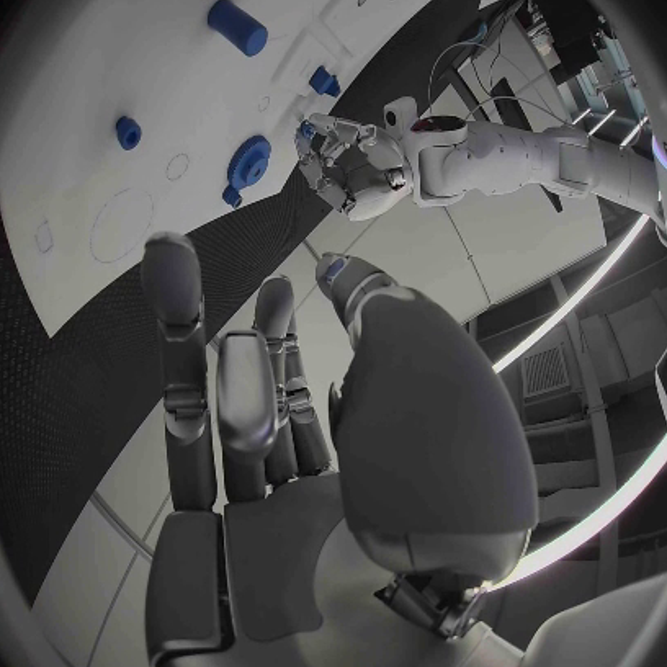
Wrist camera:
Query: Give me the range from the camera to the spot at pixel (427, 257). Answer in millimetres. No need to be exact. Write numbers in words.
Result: one thousand three hundred fifteen millimetres
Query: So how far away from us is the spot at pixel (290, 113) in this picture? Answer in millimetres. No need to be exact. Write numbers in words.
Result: two hundred thirty millimetres
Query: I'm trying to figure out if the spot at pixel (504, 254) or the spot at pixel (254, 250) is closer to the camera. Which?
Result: the spot at pixel (254, 250)
